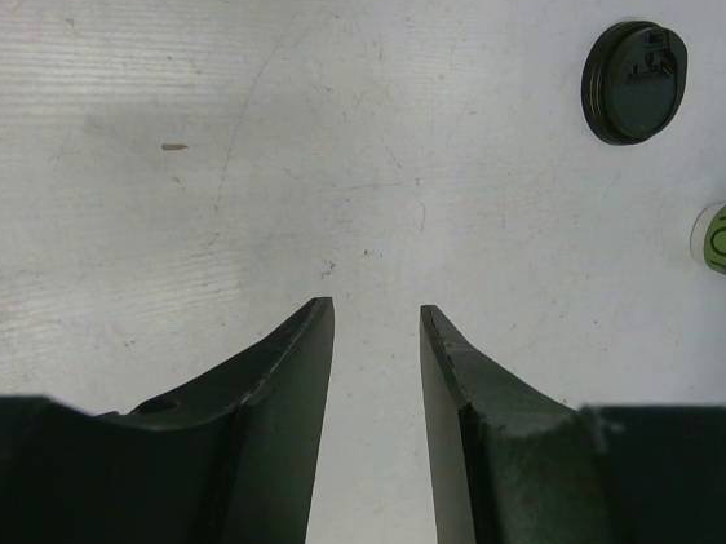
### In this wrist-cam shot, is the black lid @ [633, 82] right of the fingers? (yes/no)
yes

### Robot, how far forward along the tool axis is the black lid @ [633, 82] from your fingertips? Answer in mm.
251 mm

